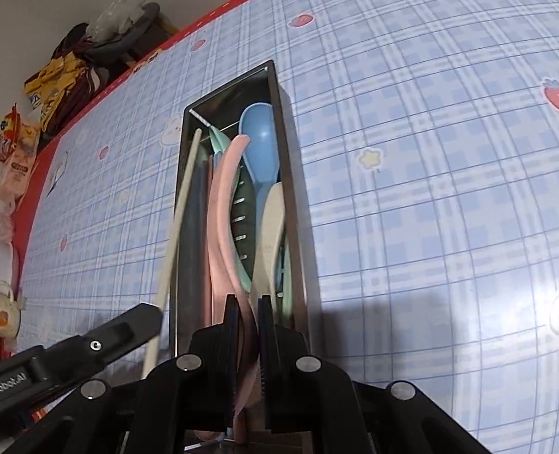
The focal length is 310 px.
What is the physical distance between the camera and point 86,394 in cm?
5.8

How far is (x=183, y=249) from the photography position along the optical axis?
0.692ft

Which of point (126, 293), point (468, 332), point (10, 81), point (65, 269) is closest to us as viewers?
point (468, 332)

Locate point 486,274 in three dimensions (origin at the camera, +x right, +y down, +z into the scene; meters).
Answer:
(0.115, 0.026, 0.142)

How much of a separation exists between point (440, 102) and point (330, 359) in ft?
0.610

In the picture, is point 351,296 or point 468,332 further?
point 351,296

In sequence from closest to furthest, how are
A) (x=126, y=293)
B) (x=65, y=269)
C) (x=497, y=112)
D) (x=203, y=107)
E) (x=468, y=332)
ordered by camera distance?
(x=468, y=332) → (x=497, y=112) → (x=203, y=107) → (x=126, y=293) → (x=65, y=269)

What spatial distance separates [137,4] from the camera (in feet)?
2.606

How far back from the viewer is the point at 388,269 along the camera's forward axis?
0.566 ft

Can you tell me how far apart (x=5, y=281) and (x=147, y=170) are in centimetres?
42.0

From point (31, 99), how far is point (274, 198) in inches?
46.44

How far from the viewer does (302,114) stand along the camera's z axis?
9.64 inches

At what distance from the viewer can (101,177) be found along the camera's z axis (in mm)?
397

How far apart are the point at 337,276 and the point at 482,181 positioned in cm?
11.0

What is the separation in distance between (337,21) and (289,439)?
362 mm

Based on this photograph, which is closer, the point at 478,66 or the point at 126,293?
the point at 478,66

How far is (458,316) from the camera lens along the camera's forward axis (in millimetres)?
143

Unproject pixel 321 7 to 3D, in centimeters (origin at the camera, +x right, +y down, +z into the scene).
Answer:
(5.5, -24.8, 28.6)

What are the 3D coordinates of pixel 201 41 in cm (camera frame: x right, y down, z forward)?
(-11.1, -27.8, 39.3)

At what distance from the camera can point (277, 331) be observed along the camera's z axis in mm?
98

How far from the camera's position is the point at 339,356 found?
6.62 inches

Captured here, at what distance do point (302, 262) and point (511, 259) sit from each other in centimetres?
12.1

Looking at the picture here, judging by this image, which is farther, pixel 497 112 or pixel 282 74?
pixel 282 74
